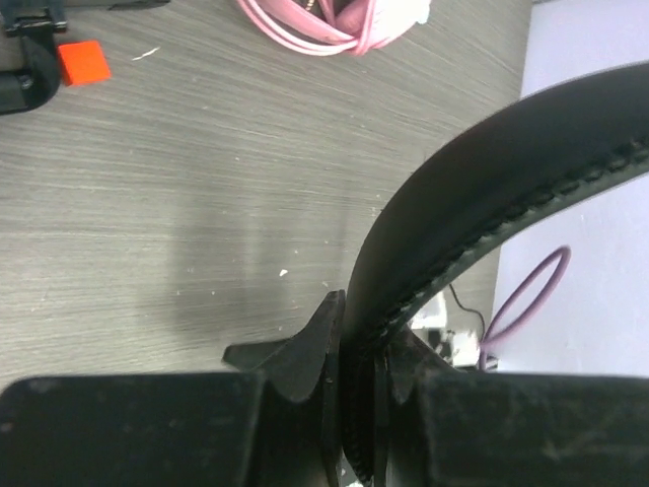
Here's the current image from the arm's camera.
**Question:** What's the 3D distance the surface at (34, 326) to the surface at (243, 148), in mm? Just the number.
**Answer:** 226

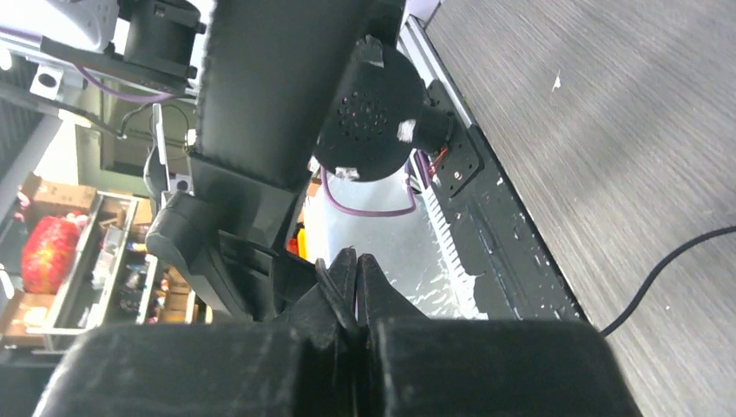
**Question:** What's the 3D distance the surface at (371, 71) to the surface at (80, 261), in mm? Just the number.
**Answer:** 4025

